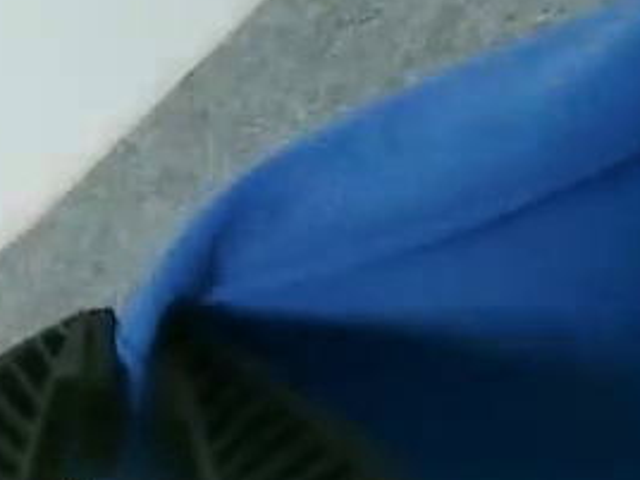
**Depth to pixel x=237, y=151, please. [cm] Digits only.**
47.4

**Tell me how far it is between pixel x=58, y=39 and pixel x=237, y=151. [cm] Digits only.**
9.6

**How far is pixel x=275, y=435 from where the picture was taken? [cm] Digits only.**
10.8

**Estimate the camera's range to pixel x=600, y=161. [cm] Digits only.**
15.8

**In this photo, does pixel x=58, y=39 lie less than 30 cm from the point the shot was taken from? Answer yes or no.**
No

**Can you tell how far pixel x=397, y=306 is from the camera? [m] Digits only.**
0.158

